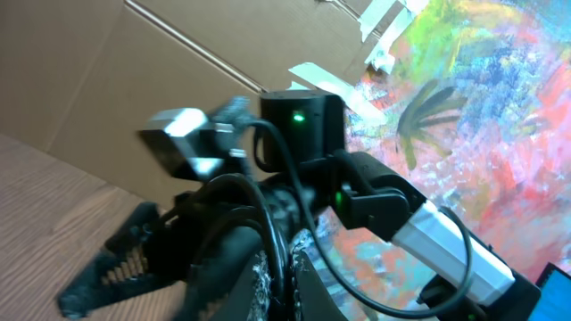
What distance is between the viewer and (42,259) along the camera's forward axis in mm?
487

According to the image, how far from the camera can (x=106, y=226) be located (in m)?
0.64

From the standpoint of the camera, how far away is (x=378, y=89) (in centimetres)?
87.0

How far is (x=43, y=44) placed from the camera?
0.68 m

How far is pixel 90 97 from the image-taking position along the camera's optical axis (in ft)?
2.39

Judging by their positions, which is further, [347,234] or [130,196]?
[347,234]

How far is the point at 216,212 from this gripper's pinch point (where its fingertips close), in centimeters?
10.2

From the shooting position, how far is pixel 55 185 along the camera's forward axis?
0.66 metres

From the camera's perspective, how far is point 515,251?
3.867 feet

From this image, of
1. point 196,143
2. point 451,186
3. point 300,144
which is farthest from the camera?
point 451,186

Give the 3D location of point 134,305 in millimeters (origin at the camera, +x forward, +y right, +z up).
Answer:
(513, -272, -258)

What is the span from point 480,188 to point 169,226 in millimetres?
1160

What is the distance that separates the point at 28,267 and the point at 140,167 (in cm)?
37.0

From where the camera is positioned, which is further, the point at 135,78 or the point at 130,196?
the point at 130,196

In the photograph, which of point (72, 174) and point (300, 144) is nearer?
point (300, 144)

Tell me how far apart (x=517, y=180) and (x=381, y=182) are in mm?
1133

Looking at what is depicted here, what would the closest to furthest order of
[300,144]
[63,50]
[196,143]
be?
[196,143] < [300,144] < [63,50]

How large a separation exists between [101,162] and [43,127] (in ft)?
0.51

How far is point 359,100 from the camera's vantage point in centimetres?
86.9

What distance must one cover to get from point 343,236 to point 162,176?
0.62 metres

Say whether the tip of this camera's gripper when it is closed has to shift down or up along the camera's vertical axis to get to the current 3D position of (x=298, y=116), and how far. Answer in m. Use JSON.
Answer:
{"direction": "up", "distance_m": 0.069}

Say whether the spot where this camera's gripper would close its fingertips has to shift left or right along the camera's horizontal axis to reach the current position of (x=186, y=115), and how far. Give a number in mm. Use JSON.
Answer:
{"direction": "left", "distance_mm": 59}

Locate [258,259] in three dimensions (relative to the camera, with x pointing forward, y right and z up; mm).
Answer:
(82, -8, -28)

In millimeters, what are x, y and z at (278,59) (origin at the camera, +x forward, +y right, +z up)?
(788, -21, 277)

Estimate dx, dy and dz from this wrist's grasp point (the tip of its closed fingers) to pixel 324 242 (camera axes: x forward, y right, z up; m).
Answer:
(0.909, 0.132, -0.250)

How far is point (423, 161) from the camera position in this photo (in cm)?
97.6

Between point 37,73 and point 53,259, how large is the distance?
0.47 meters
